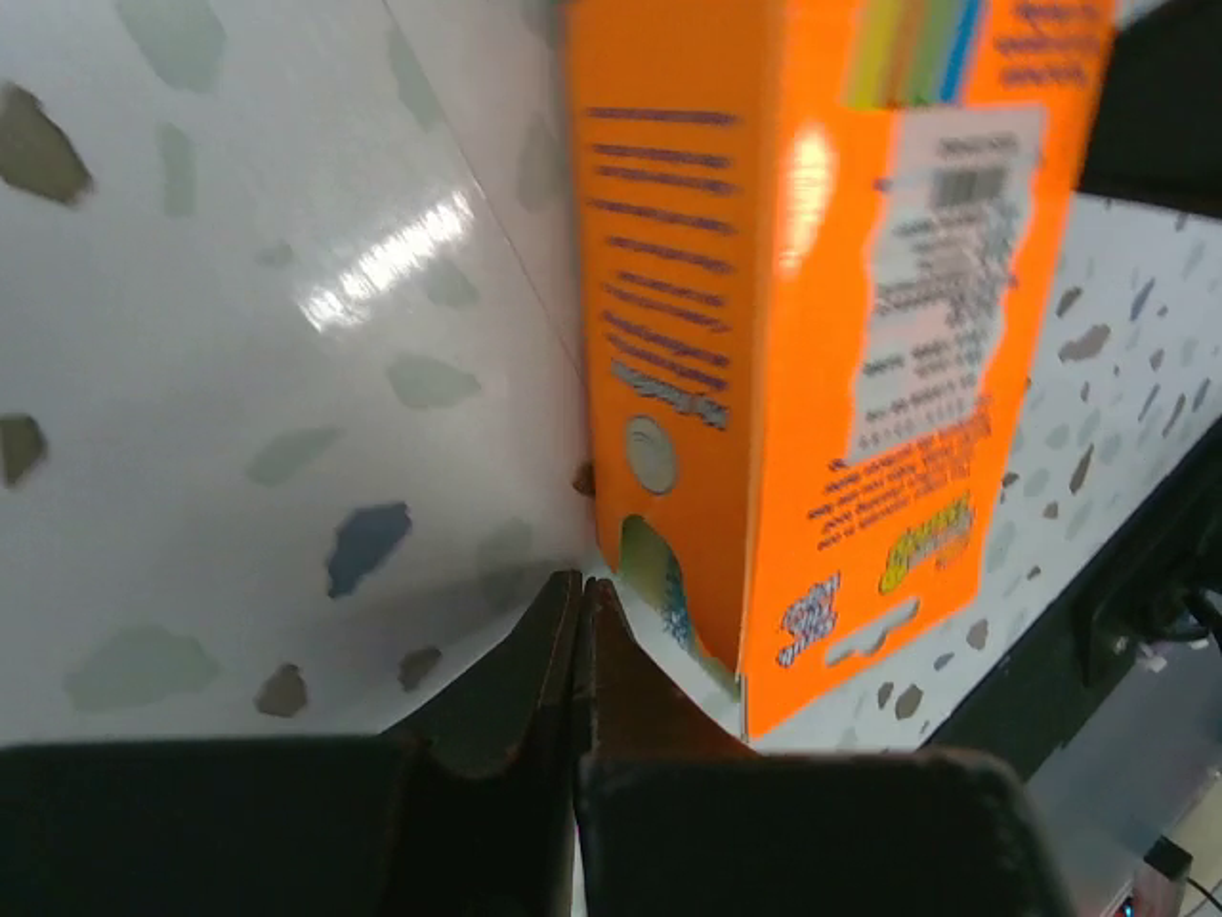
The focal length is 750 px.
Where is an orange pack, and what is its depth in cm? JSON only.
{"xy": [825, 186], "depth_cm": 8.7}
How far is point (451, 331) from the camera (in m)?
0.12
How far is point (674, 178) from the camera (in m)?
0.10
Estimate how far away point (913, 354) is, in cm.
11.0
